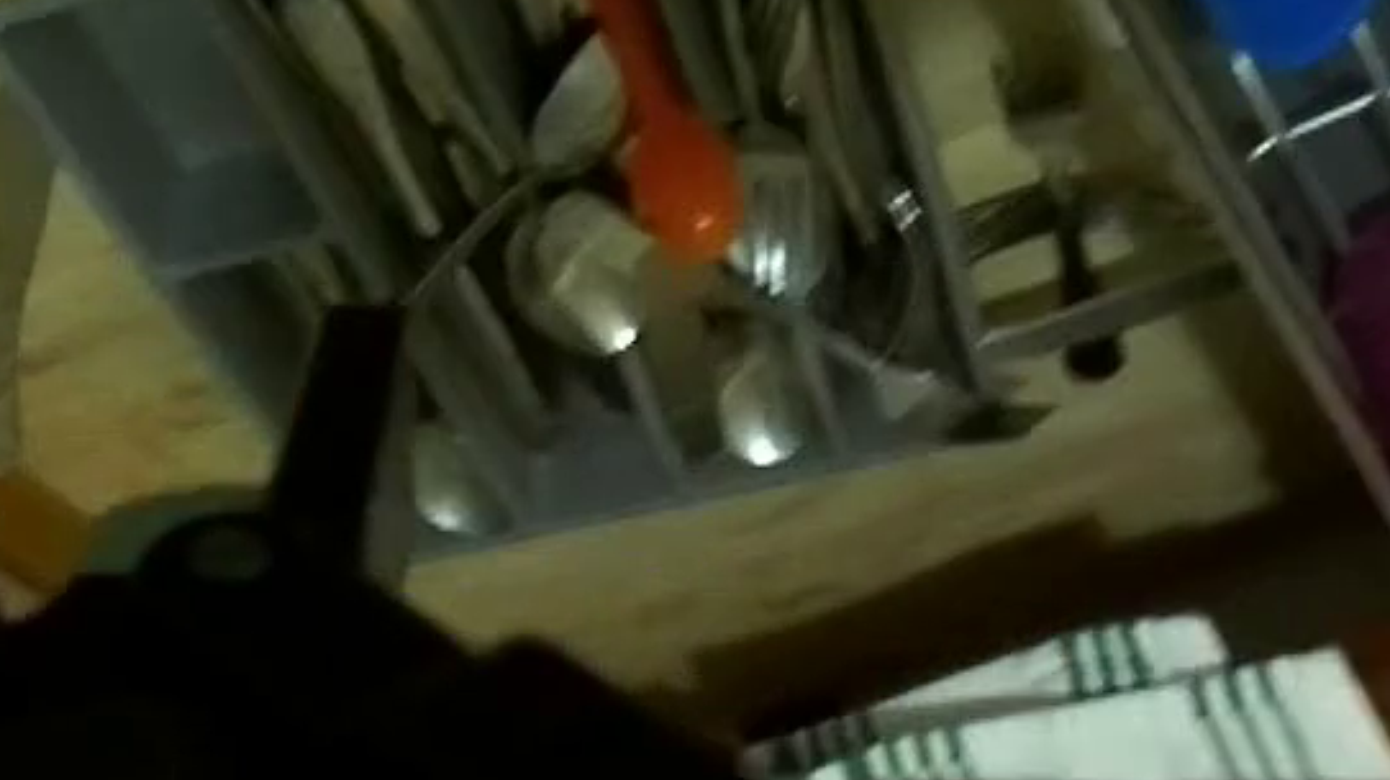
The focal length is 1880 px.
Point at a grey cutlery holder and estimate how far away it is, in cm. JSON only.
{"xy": [237, 178], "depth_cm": 63.1}
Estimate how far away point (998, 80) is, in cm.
63.2
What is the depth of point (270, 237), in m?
0.611
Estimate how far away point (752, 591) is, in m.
0.843
